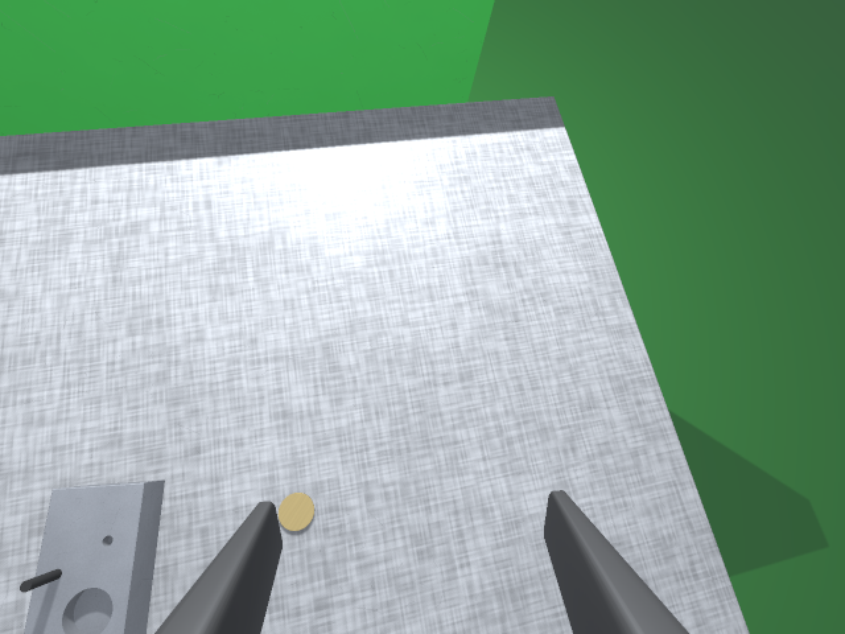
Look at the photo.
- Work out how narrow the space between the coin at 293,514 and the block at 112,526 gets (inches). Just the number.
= 2.7
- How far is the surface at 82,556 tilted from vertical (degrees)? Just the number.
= 90
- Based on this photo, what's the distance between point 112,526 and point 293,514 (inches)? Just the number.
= 3.6
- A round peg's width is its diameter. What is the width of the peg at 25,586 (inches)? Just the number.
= 0.2
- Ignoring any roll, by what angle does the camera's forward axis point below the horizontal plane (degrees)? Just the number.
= 71
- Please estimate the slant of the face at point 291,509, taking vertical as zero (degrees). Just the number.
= 90
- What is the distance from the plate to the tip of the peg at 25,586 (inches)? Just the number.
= 0.8
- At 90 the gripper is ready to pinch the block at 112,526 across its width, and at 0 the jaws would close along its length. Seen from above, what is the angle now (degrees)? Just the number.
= 89
